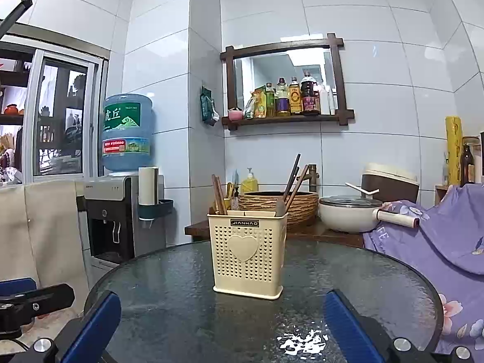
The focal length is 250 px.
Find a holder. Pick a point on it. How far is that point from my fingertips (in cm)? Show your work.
Where the fingertips would meet: at (223, 287), depth ~ 12.9 cm
Holder: at (247, 255), depth ~ 45.5 cm
Ahead = object depth - fingertip depth = 45.5 - 12.9 = 32.6 cm
Right of the fingertips ~ 4.8 cm
Down from the fingertips ~ 3.2 cm
Distance = sqrt(ahead**2 + right**2 + down**2) = sqrt(32.6**2 + 4.8**2 + 3.2**2) = 33.1 cm
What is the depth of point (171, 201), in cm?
121.9
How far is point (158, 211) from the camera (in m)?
1.120
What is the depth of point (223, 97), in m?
1.500
